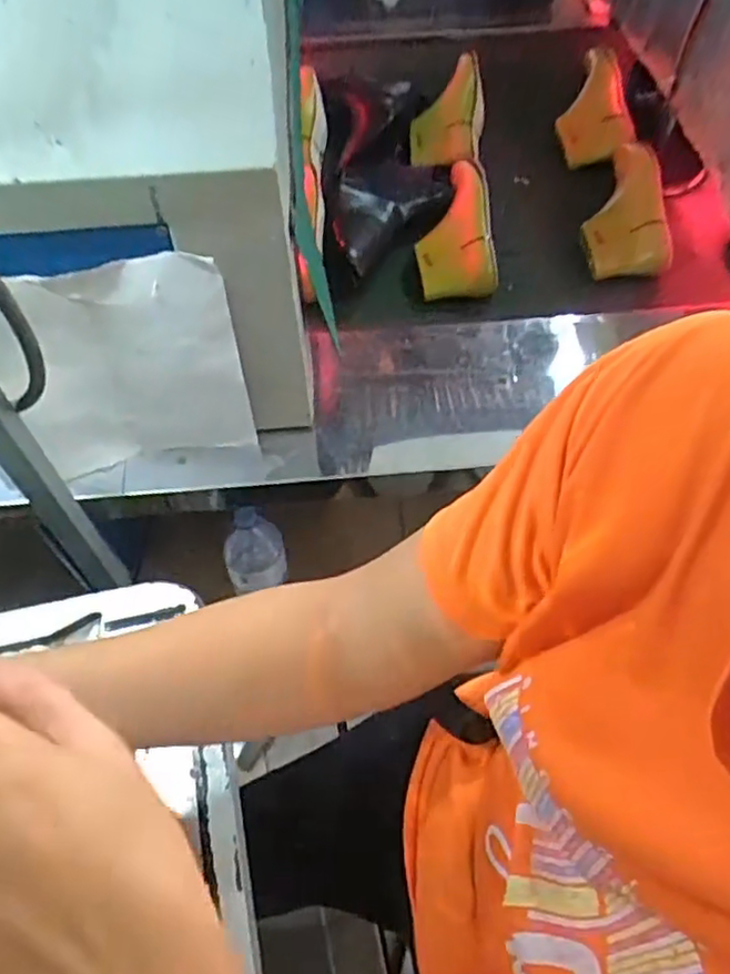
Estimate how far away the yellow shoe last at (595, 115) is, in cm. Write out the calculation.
Opposite edges: (588, 52), (611, 158)
Real span ≈ 17.4 cm
Span in the image = √((611 − 588)² + (158 − 52)²) = 108 px
Focal length ≈ 730 px
Depth = focal length × real span ÷ span in the image = 730 × 17.4 ÷ 108 = 117.6 cm
